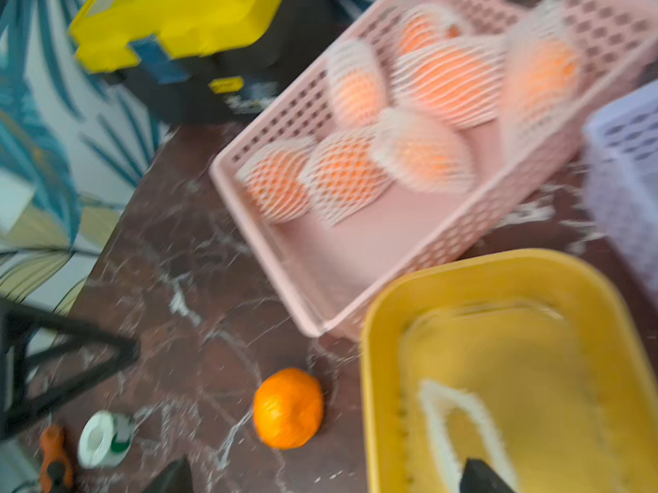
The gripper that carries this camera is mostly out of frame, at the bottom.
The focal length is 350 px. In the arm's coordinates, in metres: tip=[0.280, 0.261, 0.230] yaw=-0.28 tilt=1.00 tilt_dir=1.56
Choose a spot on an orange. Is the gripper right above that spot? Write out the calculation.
Orange: pixel (288, 405)
Where the gripper would land: (432, 475)
Gap right in the picture ≈ -0.105 m
Gap up in the picture ≈ 0.049 m
Picture right, in the arm's axes = (cos(yaw), sin(yaw)) = (cos(-0.28), sin(-0.28)) = (0.961, -0.276)
Picture up, in the arm's axes = (-sin(yaw), cos(yaw)) = (0.276, 0.961)
Move = gap right × picture right + gap up × picture up = -0.105 × (0.961, -0.276) + 0.049 × (0.276, 0.961) = (-0.087, 0.076) m
Target = tip + move = (0.280, 0.261) + (-0.087, 0.076) = (0.193, 0.337) m
Length of the move = √((-0.087)² + 0.076²) = 0.116 m
Lined up (within 0.02 m)? 0.116 ≥ 0.02, so no
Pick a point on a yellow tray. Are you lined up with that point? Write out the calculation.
Yellow tray: pixel (513, 325)
Where the gripper would land: (432, 475)
Gap right in the picture ≈ 0.078 m
Gap up in the picture ≈ 0.102 m
Picture right, in the arm's axes = (cos(yaw), sin(yaw)) = (cos(-0.28), sin(-0.28)) = (0.961, -0.276)
Picture up, in the arm's axes = (-sin(yaw), cos(yaw)) = (0.276, 0.961)
Move = gap right × picture right + gap up × picture up = 0.078 × (0.961, -0.276) + 0.102 × (0.276, 0.961) = (0.103, 0.076) m
Target = tip + move = (0.280, 0.261) + (0.103, 0.076) = (0.383, 0.337) m
Length of the move = √(0.103² + 0.076²) = 0.128 m
Lined up (within 0.02 m)? 0.128 ≥ 0.02, so no
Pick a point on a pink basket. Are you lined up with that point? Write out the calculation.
Pink basket: pixel (330, 267)
Where the gripper would land: (432, 475)
Gap right in the picture ≈ -0.083 m
Gap up in the picture ≈ 0.188 m
Picture right, in the arm's axes = (cos(yaw), sin(yaw)) = (cos(-0.28), sin(-0.28)) = (0.961, -0.276)
Picture up, in the arm's axes = (-sin(yaw), cos(yaw)) = (0.276, 0.961)
Move = gap right × picture right + gap up × picture up = -0.083 × (0.961, -0.276) + 0.188 × (0.276, 0.961) = (-0.028, 0.204) m
Target = tip + move = (0.280, 0.261) + (-0.028, 0.204) = (0.252, 0.465) m
Length of the move = √((-0.028)² + 0.204²) = 0.206 m
Lined up (within 0.02 m)? 0.206 ≥ 0.02, so no
